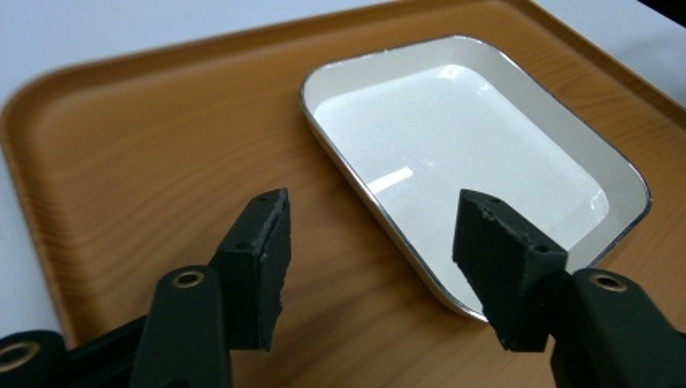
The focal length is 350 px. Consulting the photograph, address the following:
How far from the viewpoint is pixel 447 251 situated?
0.17 meters

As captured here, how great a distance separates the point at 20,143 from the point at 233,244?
137 mm

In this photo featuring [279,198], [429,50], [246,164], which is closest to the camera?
[279,198]

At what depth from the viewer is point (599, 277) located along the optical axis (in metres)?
0.07

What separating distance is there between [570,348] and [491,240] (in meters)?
0.03

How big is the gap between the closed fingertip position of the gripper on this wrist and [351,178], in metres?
0.05

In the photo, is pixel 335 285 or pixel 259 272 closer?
pixel 259 272

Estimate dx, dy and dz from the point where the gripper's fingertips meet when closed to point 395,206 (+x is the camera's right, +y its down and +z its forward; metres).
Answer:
(0.016, -0.002, 0.060)

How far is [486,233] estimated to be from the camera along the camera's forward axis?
0.09 metres

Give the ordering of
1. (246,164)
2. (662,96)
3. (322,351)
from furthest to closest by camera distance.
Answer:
(662,96), (246,164), (322,351)

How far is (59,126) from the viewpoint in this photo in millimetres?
159

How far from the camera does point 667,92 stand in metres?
0.30

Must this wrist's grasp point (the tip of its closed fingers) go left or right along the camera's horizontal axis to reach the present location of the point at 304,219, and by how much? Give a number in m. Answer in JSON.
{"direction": "left", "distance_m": 0.027}

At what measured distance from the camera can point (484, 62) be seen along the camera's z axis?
0.794 feet

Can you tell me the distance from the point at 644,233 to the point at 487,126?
0.345ft

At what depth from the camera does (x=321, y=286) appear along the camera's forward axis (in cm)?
14.4

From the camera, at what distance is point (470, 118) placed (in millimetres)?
222

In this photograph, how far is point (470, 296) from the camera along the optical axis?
0.15 meters

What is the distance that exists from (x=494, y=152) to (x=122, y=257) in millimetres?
197

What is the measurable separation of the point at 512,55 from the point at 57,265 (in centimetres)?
31.0

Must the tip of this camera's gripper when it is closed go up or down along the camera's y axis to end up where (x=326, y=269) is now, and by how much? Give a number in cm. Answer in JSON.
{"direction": "down", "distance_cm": 2.4}

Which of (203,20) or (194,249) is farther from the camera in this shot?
(203,20)

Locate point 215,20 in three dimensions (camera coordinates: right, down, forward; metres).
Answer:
(-0.086, -0.117, 0.235)

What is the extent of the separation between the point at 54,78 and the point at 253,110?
8.9 centimetres

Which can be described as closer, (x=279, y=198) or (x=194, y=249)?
(x=279, y=198)

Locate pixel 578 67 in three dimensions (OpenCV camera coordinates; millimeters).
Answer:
(193, -105, 286)

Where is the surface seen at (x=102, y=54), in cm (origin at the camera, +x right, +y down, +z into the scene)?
(-13.7, -8.0, 19.9)
